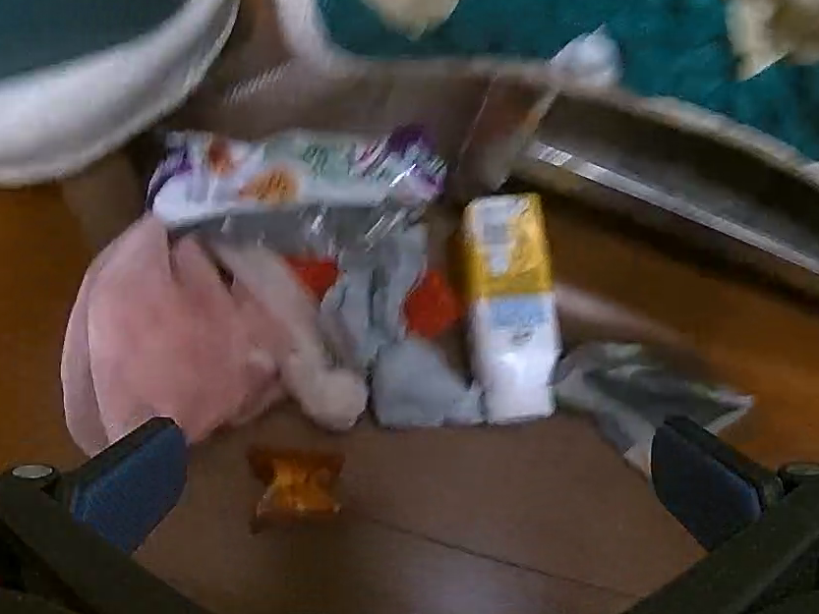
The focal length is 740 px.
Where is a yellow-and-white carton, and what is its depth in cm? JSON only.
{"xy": [508, 307], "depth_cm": 42.6}
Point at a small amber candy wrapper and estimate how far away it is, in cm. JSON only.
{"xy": [299, 486], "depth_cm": 39.5}
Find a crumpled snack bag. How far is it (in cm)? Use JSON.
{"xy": [299, 173], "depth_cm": 41.7}
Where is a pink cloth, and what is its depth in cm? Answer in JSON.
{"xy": [171, 341], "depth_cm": 35.6}
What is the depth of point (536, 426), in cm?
44.9
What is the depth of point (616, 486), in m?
0.443
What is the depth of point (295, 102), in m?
0.488
